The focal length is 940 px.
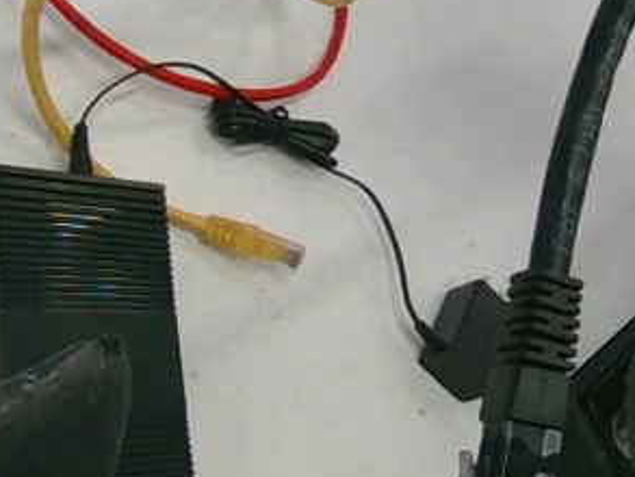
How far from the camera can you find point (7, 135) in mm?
362

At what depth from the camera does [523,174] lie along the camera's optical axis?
55.9cm

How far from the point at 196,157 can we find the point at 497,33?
10.19 inches

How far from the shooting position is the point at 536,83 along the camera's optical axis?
59.9cm

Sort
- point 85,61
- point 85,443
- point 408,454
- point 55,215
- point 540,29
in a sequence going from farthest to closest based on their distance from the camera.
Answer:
point 540,29 → point 408,454 → point 85,61 → point 55,215 → point 85,443

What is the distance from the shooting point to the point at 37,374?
0.424 ft

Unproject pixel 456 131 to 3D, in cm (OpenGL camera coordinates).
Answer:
(8.0, 6.1, -53.1)

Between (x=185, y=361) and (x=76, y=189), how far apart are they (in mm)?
82

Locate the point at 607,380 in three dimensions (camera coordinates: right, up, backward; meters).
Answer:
(0.172, -0.084, -0.538)

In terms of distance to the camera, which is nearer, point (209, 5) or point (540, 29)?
point (209, 5)

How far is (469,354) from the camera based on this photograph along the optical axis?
0.445 m

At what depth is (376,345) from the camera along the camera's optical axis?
0.442 metres

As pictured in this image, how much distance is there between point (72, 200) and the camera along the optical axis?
0.340 metres

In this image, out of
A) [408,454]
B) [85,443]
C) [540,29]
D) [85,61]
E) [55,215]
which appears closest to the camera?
[85,443]

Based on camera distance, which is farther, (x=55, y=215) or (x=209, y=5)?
(x=209, y=5)

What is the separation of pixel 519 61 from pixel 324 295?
24.7 centimetres

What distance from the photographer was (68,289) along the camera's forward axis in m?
0.327

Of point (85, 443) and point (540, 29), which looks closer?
point (85, 443)

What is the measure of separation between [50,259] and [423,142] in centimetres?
24.3

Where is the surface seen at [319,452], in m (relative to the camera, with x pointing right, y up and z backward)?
(0.002, -0.092, -0.403)

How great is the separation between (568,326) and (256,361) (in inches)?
10.92

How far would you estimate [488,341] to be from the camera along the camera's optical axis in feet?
1.494

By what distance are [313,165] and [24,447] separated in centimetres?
34.4
